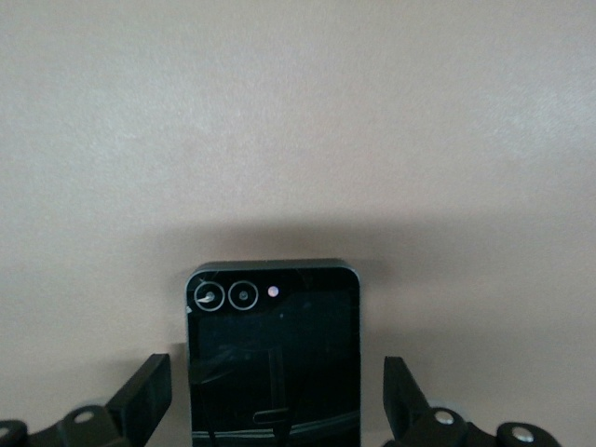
Question: Say which is more distant from the camera: the squarish black flip phone at 273,358 or the spot at pixel 524,219.
Answer: the spot at pixel 524,219

Question: what's the real distance the spot at pixel 64,219 to the squarish black flip phone at 273,358
Report lengths in metres.
Answer: 0.103 metres

Question: The spot at pixel 288,304 and the spot at pixel 579,323: which one is nearer to the camera?
Answer: the spot at pixel 288,304

Question: Does the spot at pixel 399,258 sit beyond the 0.09 metres mark from the camera?
Answer: yes

Question: Camera-to-spot at pixel 194,364 range, in metres?
Answer: 0.140 metres

